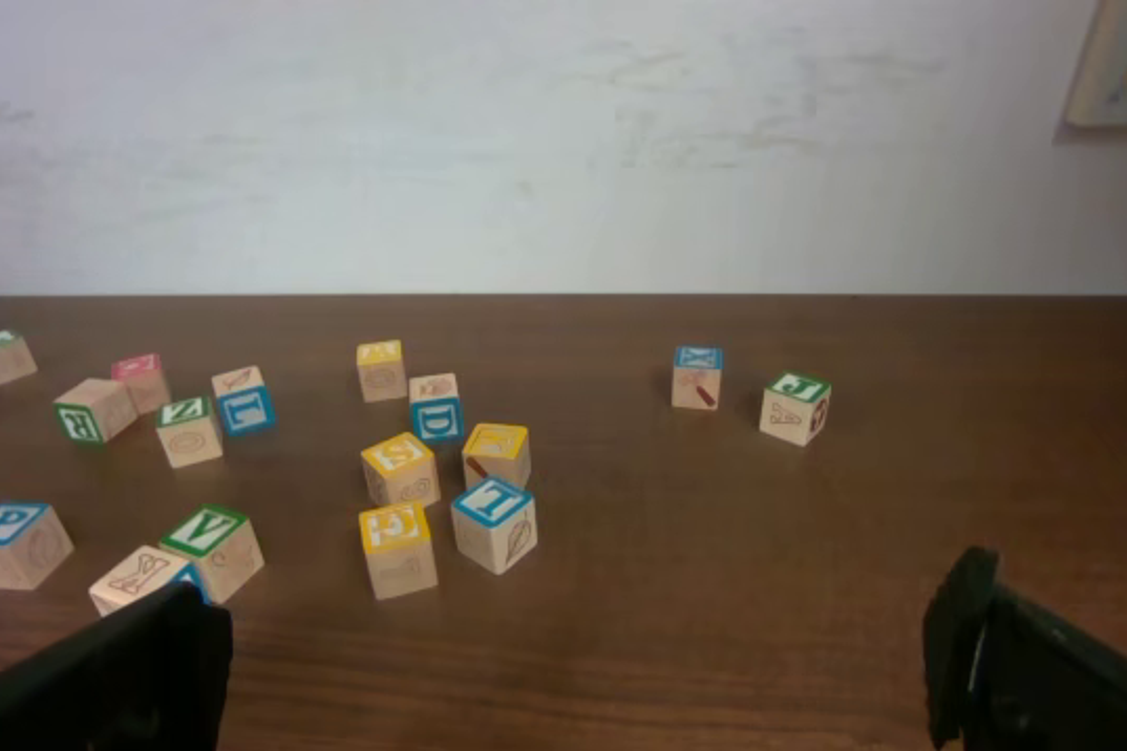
### Reading the picture like a line of English text, which of the block seen at 13,544 or the cube seen at 494,510 would you reach last?
The cube

### If a caption for this image read 'the cube seen at 494,510 is on the left, the block seen at 13,544 is on the right', would the caption contain an error?
Yes

